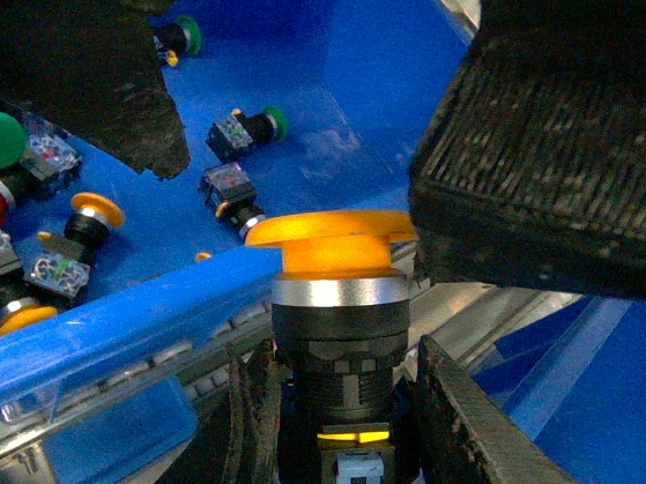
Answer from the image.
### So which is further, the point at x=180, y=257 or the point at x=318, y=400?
The point at x=180, y=257

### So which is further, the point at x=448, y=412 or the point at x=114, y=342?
The point at x=114, y=342

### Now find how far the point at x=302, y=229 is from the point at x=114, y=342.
10.3 centimetres

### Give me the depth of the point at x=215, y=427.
7.2 centimetres

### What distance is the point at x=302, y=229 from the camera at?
8.5 centimetres

